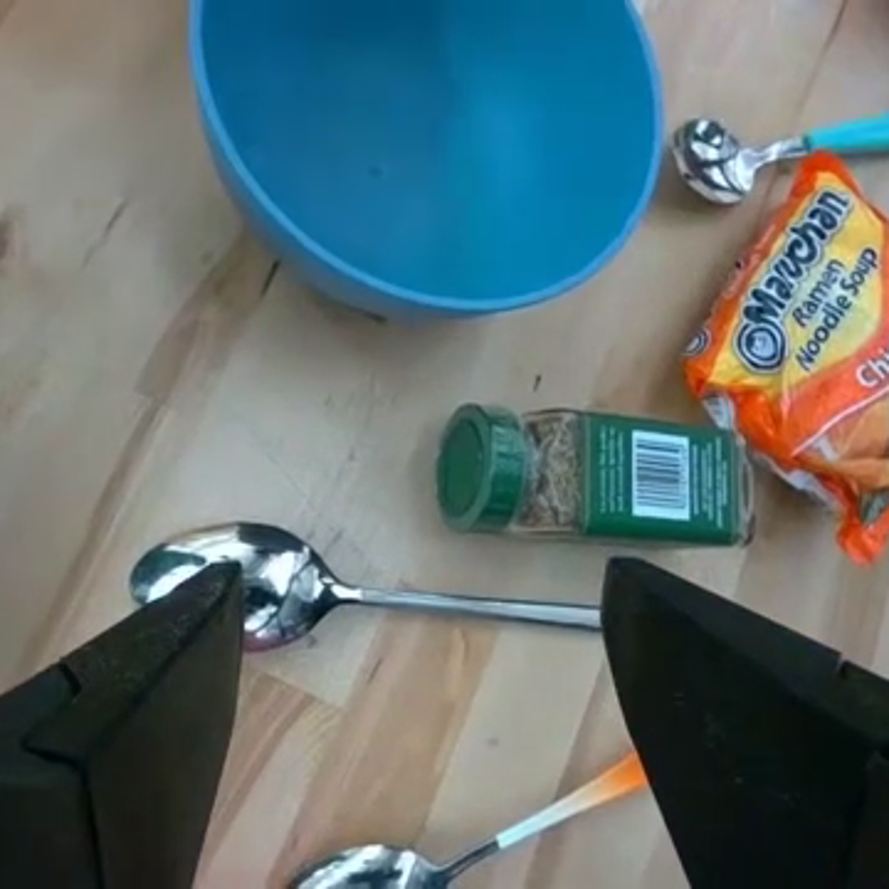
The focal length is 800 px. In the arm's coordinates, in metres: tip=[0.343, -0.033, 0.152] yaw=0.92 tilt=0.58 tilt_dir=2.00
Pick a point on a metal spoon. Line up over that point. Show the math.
Metal spoon: pixel (295, 591)
Spot straight below the gripper: (239, 582)
Error right in the image ≈ 0.016 m
Error up in the image ≈ -0.003 m
Image right, in the arm's axes = (cos(yaw), sin(yaw)) = (cos(0.92), sin(0.92)) = (0.606, 0.796)
Image up, in the arm's axes = (-sin(yaw), cos(yaw)) = (-0.796, 0.606)
Move = error right × image right + error up × image up = 0.016 × (0.606, 0.796) + (-0.003) × (-0.796, 0.606) = (0.012, 0.011) m
Target = tip + move = (0.343, -0.033) + (0.012, 0.011) = (0.355, -0.022) m
Length of the move = √(0.012² + 0.011²) = 0.016 m
Lined up before the move (within 0.02 m)? 0.016 < 0.02, so yes
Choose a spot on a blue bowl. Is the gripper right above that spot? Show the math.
Blue bowl: pixel (433, 127)
Spot straight below the gripper: (239, 582)
Error right in the image ≈ 0.067 m
Error up in the image ≈ 0.169 m
Image right, in the arm's axes = (cos(yaw), sin(yaw)) = (cos(0.92), sin(0.92)) = (0.606, 0.796)
Image up, in the arm's axes = (-sin(yaw), cos(yaw)) = (-0.796, 0.606)
Move = error right × image right + error up × image up = 0.067 × (0.606, 0.796) + 0.169 × (-0.796, 0.606) = (-0.094, 0.156) m
Target = tip + move = (0.343, -0.033) + (-0.094, 0.156) = (0.249, 0.123) m
Length of the move = √((-0.094)² + 0.156²) = 0.182 m
Lined up (within 0.02 m)? 0.182 ≥ 0.02, so no
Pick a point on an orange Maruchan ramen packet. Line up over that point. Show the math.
Orange Maruchan ramen packet: pixel (833, 349)
Spot straight below the gripper: (239, 582)
Error right in the image ≈ 0.222 m
Error up in the image ≈ 0.088 m
Image right, in the arm's axes = (cos(yaw), sin(yaw)) = (cos(0.92), sin(0.92)) = (0.606, 0.796)
Image up, in the arm's axes = (-sin(yaw), cos(yaw)) = (-0.796, 0.606)
Move = error right × image right + error up × image up = 0.222 × (0.606, 0.796) + 0.088 × (-0.796, 0.606) = (0.064, 0.230) m
Target = tip + move = (0.343, -0.033) + (0.064, 0.230) = (0.407, 0.197) m
Length of the move = √(0.064² + 0.230²) = 0.239 m
Lined up before the move (within 0.02 m)? 0.239 ≥ 0.02, so no
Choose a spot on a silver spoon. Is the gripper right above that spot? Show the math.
Silver spoon: pixel (719, 164)
Spot straight below the gripper: (239, 582)
Error right in the image ≈ 0.195 m
Error up in the image ≈ 0.173 m
Image right, in the arm's axes = (cos(yaw), sin(yaw)) = (cos(0.92), sin(0.92)) = (0.606, 0.796)
Image up, in the arm's axes = (-sin(yaw), cos(yaw)) = (-0.796, 0.606)
Move = error right × image right + error up × image up = 0.195 × (0.606, 0.796) + 0.173 × (-0.796, 0.606) = (-0.020, 0.260) m
Target = tip + move = (0.343, -0.033) + (-0.020, 0.260) = (0.323, 0.227) m
Length of the move = √((-0.020)² + 0.260²) = 0.261 m
Lined up (within 0.02 m)? 0.261 ≥ 0.02, so no
